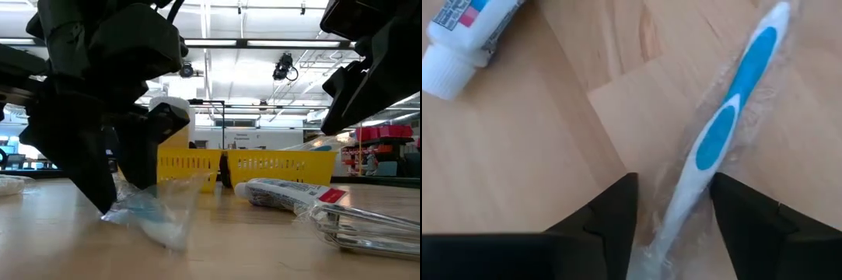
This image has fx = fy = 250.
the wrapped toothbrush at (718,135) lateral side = right
